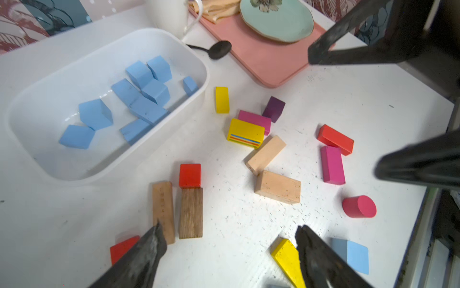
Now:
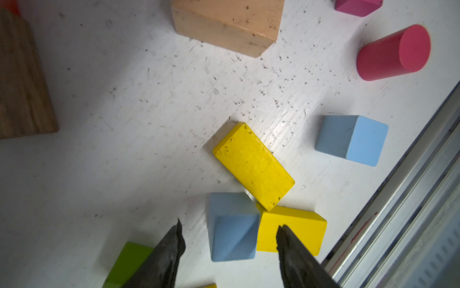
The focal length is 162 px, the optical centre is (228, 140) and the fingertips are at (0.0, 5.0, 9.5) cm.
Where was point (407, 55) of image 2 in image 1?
[364, 210]
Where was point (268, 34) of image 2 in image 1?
[296, 199]
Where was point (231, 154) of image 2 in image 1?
[283, 257]
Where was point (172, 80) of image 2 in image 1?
[252, 214]
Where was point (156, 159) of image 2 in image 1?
[242, 256]
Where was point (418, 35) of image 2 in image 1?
[366, 201]
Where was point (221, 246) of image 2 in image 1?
out of view
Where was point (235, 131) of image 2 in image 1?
[283, 243]
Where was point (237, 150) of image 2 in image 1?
[285, 255]
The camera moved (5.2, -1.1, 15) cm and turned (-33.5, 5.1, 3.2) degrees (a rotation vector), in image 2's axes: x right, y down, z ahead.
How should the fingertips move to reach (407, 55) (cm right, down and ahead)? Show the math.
Match in image 1: (364, 210)
Lens distortion: small
Without the rotation = (364, 210) rotated by (33.5, -5.1, -3.2) degrees = (335, 103)
Parallax in x = 335 - 407 = -72 px
Pixels from centre = 335 - 228 = 107 px
Depth = (focal length * move right - pixels from centre * move ahead) / parallax = (162 * 5.2 - 107 * 15) / (-72) = (842.4 - 1605) / (-72) = -762.6 / (-72) = 10.6 cm
Right of the camera ~ 11.8 cm
Down from the camera ~ -5.2 cm
From the fingertips = (right, down, depth) - fingertips = (11.8, -5.2, 10.6) - (0.0, 5.0, 9.5) = (11.8, -10.2, 1.1) cm
Between the fingers? no
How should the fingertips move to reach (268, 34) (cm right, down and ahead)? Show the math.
Match in image 1: (296, 199)
Lens distortion: small, but non-square pixels can throw off triangulation
Depth ~ 9.1 cm
Right of the camera ~ 2.3 cm
Down from the camera ~ -5.6 cm
From the fingertips = (right, down, depth) - fingertips = (2.3, -5.6, 9.1) - (0.0, 5.0, 9.5) = (2.3, -10.6, -0.4) cm
Between the fingers? no
